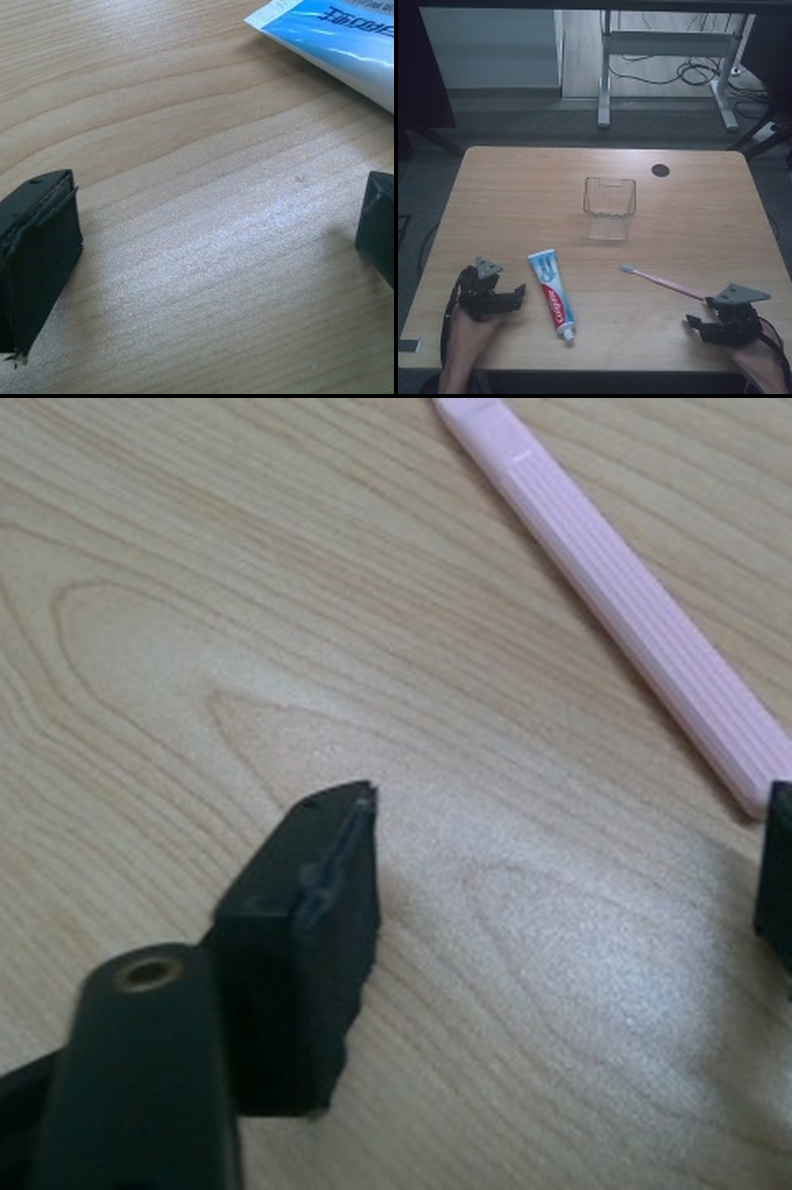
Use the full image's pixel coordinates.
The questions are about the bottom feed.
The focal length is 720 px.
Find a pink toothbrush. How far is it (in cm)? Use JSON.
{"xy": [625, 597], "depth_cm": 13.1}
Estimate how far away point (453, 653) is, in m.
0.132
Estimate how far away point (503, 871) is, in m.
0.113
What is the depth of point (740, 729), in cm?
11.8
